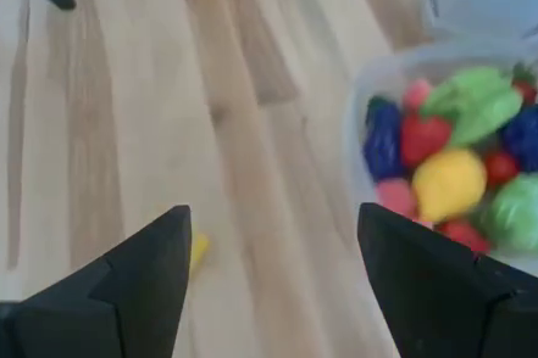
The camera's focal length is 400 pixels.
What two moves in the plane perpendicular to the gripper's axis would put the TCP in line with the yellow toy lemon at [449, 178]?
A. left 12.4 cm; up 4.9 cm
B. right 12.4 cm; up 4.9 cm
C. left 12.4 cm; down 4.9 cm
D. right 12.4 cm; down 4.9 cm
D
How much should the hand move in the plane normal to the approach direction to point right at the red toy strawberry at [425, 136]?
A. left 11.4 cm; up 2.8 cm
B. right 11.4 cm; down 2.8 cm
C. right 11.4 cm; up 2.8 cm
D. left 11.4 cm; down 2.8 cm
B
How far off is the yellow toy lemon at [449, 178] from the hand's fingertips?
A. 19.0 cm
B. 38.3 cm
A
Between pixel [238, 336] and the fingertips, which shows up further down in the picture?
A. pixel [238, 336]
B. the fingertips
A
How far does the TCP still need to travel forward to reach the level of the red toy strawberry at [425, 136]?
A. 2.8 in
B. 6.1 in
B
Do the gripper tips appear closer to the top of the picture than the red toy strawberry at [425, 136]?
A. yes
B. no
B
